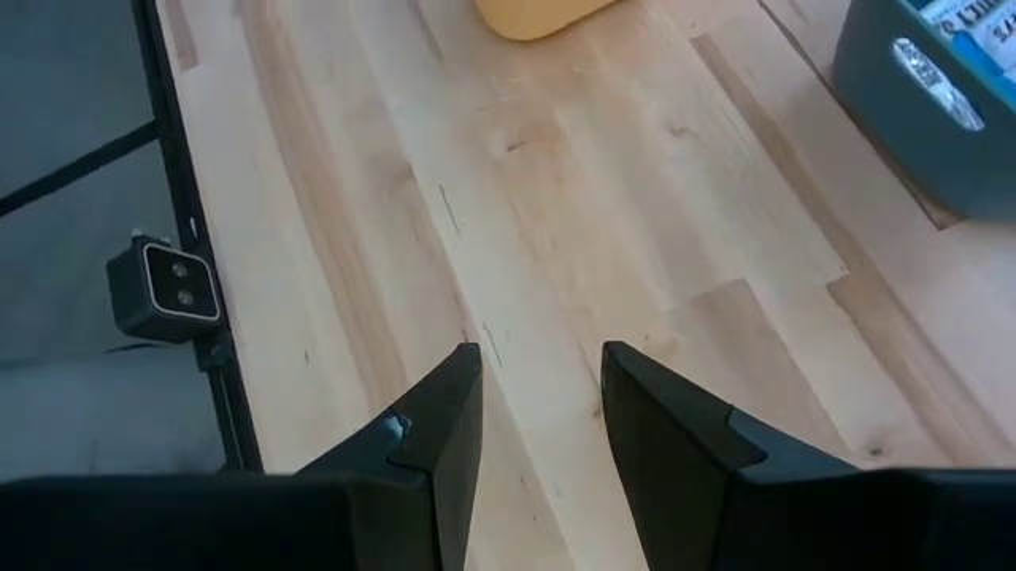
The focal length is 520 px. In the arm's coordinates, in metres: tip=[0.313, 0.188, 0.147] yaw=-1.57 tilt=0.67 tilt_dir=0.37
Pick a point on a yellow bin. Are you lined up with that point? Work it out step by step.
Yellow bin: pixel (531, 24)
Going straight down, the gripper lands at: (615, 398)
Gap right in the picture ~ -0.034 m
Gap up in the picture ~ 0.209 m
Picture right, in the arm's axes = (cos(yaw), sin(yaw)) = (cos(-1.57), sin(-1.57)) = (0.001, -1.000)
Picture up, in the arm's axes = (-sin(yaw), cos(yaw)) = (1.000, 0.001)
Move = gap right * picture right + gap up * picture up = -0.034 * (0.001, -1.000) + 0.209 * (1.000, 0.001) = (0.209, 0.034) m
Target = tip + move = (0.313, 0.188) + (0.209, 0.034) = (0.522, 0.222) m
Length of the move = sqrt(0.209**2 + 0.034**2) = 0.212 m
Lined up (within 0.02 m)? 0.212 >= 0.02, so no
